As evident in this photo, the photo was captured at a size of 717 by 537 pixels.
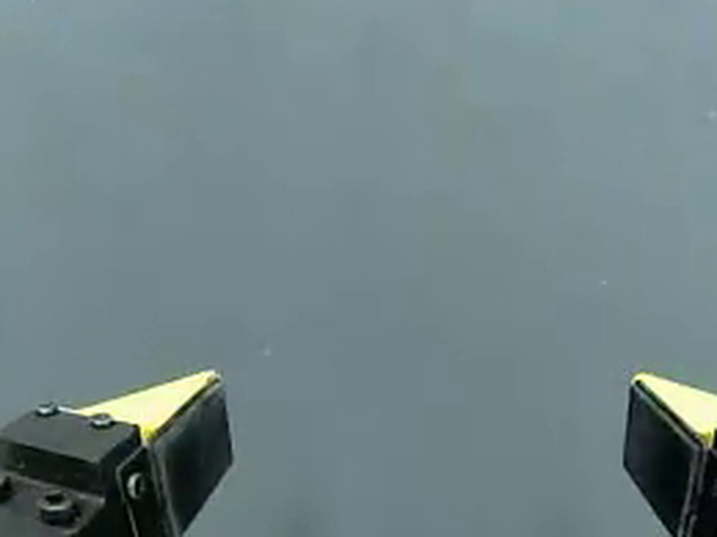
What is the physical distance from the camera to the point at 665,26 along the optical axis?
0.323 metres

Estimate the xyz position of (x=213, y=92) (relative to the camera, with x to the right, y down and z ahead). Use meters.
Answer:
(-0.085, -0.099, 0.318)

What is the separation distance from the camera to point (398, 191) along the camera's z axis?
280 mm

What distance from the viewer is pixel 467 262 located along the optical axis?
0.855ft

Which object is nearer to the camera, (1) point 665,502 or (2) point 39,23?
(1) point 665,502

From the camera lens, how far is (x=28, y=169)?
0.303 m

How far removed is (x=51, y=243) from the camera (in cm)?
28.0

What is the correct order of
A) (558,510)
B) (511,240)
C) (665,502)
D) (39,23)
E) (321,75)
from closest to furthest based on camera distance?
(665,502) < (558,510) < (511,240) < (321,75) < (39,23)

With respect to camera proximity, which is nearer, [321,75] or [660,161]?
[660,161]

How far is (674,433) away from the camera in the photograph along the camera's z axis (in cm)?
9.0

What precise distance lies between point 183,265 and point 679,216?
0.804ft

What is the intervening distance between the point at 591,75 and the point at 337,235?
0.576 feet

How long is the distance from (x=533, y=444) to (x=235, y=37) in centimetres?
28.5

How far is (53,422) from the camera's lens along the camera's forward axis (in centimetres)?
8.3

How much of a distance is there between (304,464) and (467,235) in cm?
12.6

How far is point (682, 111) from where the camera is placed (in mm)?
291

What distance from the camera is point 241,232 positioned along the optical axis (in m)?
0.276

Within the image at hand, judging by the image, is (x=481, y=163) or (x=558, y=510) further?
(x=481, y=163)

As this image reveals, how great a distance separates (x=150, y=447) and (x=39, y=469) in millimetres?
20

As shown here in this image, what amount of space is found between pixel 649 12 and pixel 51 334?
408mm

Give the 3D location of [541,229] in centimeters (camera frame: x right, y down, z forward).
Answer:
(8.6, -1.7, 26.5)

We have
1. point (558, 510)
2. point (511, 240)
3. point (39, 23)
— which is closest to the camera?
point (558, 510)

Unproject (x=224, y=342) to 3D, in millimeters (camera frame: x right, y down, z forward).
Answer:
(-59, 34, 252)
